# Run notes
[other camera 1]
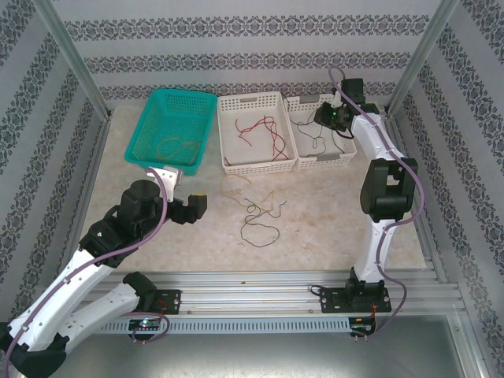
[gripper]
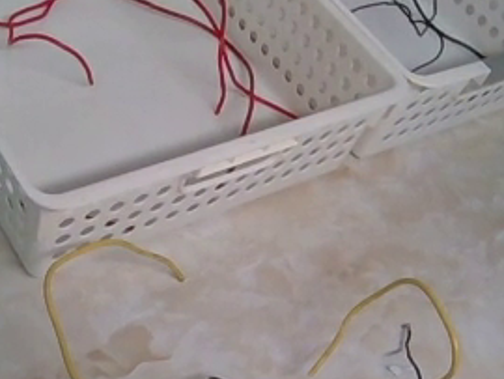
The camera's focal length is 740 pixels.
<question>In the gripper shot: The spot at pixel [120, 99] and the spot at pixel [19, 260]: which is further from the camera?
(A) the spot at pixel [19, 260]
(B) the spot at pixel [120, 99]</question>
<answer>(B)</answer>
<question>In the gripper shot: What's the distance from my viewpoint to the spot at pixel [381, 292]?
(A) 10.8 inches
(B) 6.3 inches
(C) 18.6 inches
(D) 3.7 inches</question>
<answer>(C)</answer>
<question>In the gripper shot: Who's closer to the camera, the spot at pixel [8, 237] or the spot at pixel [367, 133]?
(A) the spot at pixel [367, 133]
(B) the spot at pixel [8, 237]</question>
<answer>(B)</answer>
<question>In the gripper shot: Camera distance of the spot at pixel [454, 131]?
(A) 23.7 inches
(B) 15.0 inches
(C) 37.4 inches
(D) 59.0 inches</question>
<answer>(A)</answer>
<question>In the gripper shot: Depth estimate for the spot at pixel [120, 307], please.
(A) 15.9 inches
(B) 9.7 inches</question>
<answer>(A)</answer>
